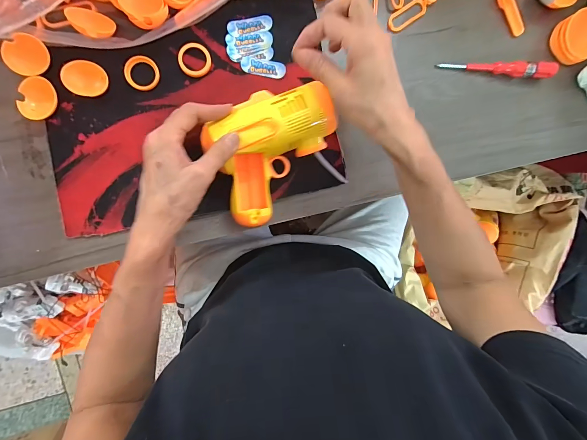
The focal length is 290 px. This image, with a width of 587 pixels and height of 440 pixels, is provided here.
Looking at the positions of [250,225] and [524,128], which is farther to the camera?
[524,128]

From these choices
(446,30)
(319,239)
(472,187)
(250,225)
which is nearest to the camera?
(250,225)

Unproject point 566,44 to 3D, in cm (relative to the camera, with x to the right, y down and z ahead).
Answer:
(34.7, -22.2, 37.1)

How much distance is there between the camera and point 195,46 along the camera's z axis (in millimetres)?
327

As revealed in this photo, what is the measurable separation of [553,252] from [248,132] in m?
0.684

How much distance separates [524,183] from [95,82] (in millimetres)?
763

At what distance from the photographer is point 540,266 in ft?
2.017

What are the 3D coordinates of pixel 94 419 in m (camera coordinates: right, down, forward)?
(-0.174, 0.174, 0.255)

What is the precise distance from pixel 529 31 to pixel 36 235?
64.9 centimetres

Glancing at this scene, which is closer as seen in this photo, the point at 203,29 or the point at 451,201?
the point at 451,201

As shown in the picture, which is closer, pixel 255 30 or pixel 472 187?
pixel 255 30

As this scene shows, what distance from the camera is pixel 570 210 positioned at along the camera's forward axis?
23.90 inches

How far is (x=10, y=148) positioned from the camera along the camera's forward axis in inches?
12.32

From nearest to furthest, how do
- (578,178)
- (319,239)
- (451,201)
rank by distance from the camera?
(451,201) → (319,239) → (578,178)

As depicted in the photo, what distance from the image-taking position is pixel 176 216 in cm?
25.3

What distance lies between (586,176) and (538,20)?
1.165 metres

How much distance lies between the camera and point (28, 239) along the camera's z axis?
0.320 metres

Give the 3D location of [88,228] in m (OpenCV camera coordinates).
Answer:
(-0.228, 0.010, 0.326)

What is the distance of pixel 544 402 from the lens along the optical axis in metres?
0.183

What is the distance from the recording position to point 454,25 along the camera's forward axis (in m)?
0.367

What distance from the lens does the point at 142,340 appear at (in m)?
0.283

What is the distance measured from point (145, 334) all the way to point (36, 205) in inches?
7.41

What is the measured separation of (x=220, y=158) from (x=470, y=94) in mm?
339
